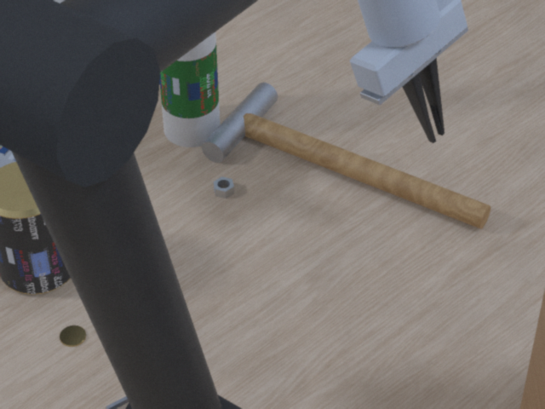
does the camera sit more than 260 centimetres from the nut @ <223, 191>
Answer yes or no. No.
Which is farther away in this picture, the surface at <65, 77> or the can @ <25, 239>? The can @ <25, 239>.
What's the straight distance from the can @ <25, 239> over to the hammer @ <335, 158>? 33.3 centimetres.
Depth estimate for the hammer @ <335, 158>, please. 133.8 centimetres.
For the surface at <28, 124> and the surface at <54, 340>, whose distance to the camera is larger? The surface at <54, 340>.
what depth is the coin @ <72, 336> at 120.2 centimetres.
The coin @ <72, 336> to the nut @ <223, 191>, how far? 22.3 centimetres.
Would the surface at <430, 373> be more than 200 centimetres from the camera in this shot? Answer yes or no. No.
